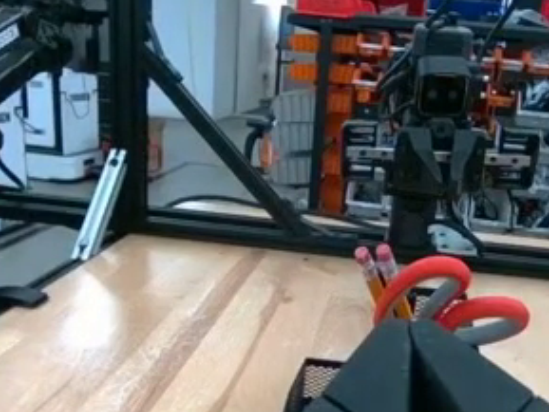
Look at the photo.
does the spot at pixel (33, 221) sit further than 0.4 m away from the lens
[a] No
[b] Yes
b
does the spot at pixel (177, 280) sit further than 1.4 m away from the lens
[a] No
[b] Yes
a
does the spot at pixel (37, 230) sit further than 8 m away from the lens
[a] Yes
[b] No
b
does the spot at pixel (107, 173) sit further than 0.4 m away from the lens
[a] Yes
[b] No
a
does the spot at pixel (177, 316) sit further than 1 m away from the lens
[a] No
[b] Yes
a
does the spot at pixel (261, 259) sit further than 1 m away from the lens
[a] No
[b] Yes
a
